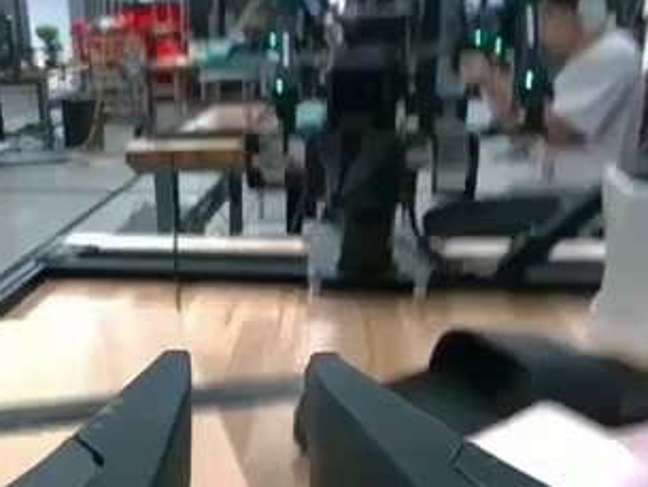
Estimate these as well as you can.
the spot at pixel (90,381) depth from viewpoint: 442 millimeters.
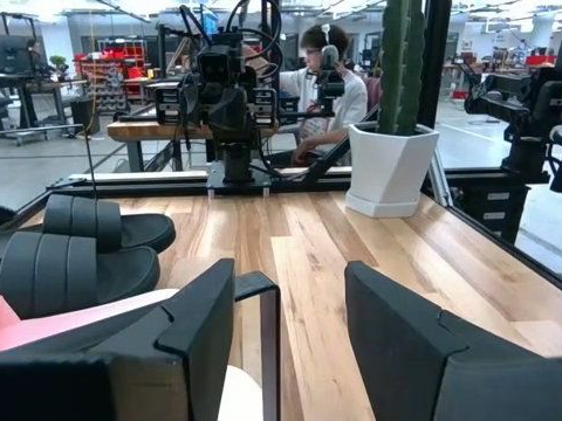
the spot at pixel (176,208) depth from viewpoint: 684 millimeters.
